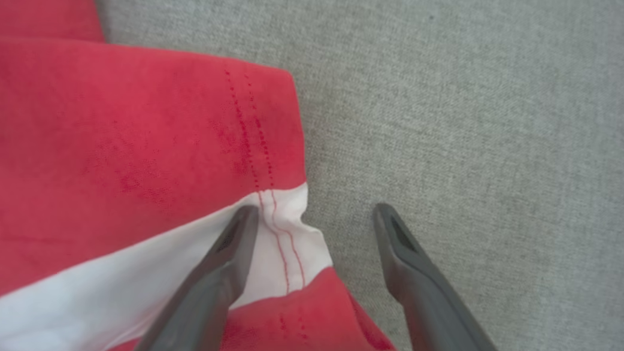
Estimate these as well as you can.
> what depth is the garment seen at (x=91, y=147) at
(A) 10.6 cm
(B) 19.0 cm
(A) 10.6 cm
> Tell me how far into the scene the point at (x=433, y=144) sits, measured from the camera.
(A) 6.9 cm
(B) 11.0 cm
(C) 4.3 cm
(B) 11.0 cm
> How far does the camera sit from the point at (x=547, y=278)?
(A) 98.4 cm
(B) 22.5 cm
(C) 10.8 cm
(D) 47.1 cm
(C) 10.8 cm
